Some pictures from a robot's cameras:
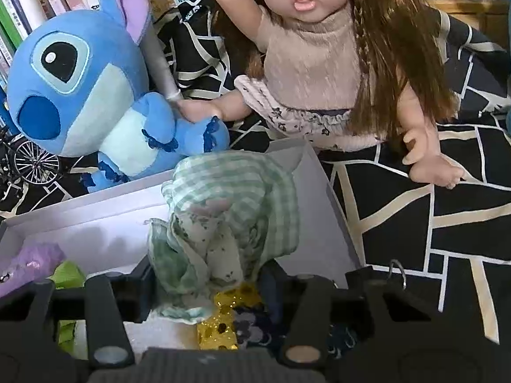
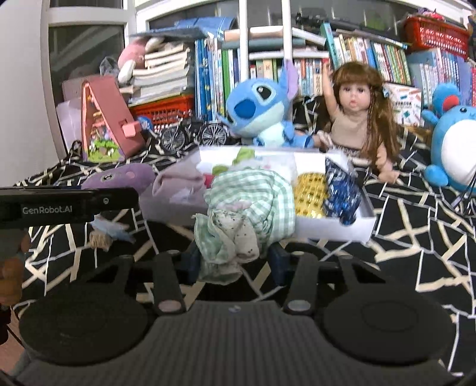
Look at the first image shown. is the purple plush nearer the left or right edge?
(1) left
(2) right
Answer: 1
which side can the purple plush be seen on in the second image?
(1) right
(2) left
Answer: 2
